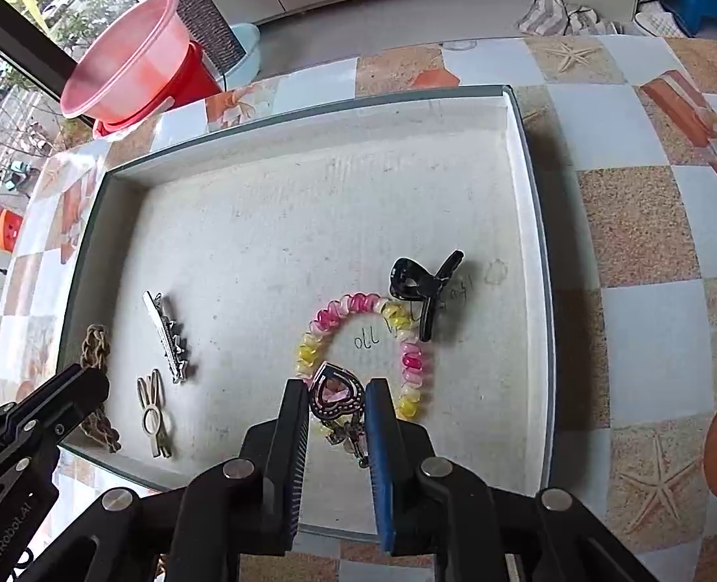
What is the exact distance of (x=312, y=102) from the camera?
10.20 inches

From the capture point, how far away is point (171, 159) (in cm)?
25.0

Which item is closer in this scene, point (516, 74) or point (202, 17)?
point (516, 74)

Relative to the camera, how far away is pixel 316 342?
0.196 meters

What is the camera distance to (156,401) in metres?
0.217

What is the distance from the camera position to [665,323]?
0.152 m

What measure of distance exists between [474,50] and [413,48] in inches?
1.79

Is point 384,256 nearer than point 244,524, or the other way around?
point 244,524

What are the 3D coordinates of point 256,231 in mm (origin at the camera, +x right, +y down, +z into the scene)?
(-61, -36, 232)

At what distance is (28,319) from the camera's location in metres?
0.282

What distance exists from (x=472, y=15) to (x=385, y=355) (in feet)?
3.998

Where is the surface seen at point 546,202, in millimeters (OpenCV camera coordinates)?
(99, -46, 189)

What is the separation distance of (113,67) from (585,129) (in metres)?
1.153

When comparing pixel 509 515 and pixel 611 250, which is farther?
pixel 611 250

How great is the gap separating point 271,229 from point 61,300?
21.7cm

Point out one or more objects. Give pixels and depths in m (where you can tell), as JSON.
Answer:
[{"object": "patterned cloth", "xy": [668, 304], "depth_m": 0.153}, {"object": "dark heart-shaped pendant", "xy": [338, 393], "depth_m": 0.130}, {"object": "rabbit-shaped clip", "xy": [153, 414], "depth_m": 0.215}, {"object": "tray", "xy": [530, 214], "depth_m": 0.167}, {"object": "bracelet", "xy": [94, 345]}, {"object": "silver hair clip", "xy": [165, 334], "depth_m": 0.221}]

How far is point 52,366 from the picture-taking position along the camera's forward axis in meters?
0.258

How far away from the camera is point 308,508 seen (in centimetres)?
17.6
